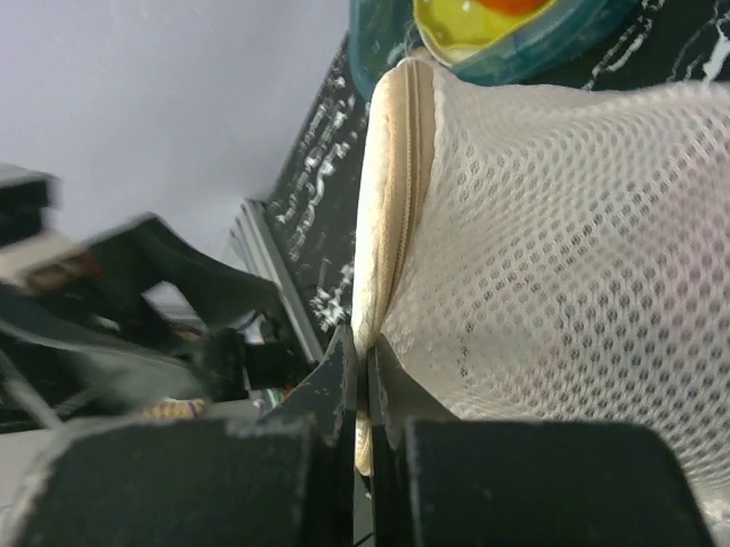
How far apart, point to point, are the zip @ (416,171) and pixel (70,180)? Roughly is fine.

about 0.66 metres

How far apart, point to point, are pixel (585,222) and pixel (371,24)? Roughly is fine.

about 0.34 metres

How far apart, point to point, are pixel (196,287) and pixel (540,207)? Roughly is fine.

about 0.24 metres

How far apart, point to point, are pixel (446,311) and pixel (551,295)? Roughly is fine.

about 0.03 metres

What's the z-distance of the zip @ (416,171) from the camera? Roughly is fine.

about 0.13 metres

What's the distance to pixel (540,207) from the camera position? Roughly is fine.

about 0.15 metres

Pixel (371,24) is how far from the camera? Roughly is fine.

about 0.41 metres

